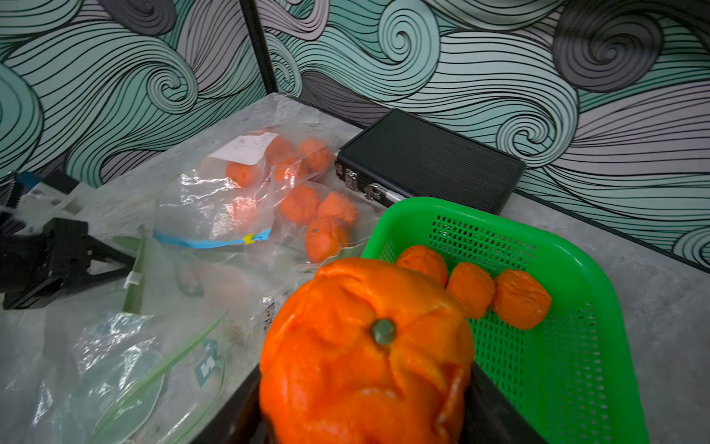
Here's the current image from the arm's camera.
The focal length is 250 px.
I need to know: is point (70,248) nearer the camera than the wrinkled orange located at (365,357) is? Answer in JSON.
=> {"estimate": false}
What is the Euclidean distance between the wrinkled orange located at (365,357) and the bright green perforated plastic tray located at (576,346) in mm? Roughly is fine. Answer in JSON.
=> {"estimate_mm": 319}
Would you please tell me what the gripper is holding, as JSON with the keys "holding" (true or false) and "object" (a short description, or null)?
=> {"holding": true, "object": "orange fruit-like object with a green stem spot"}
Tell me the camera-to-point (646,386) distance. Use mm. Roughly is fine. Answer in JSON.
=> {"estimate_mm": 307}
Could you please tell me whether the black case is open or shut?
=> The black case is shut.
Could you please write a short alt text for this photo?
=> A wrist-camera view of a grey surface with a plastic basket, clear bags and a black case in front of a wall with a swirling wave pattern.
